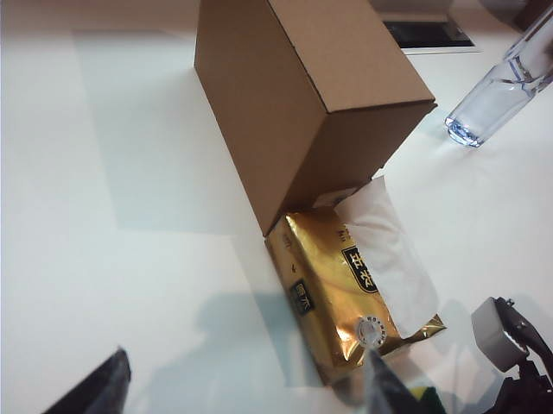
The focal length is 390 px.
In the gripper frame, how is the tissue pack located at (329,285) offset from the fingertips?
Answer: 4.3 cm to the right, 12.3 cm down, 17.5 cm forward
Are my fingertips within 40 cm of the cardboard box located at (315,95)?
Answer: Yes
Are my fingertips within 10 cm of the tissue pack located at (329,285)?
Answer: No
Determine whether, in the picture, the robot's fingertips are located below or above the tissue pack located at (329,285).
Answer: Below
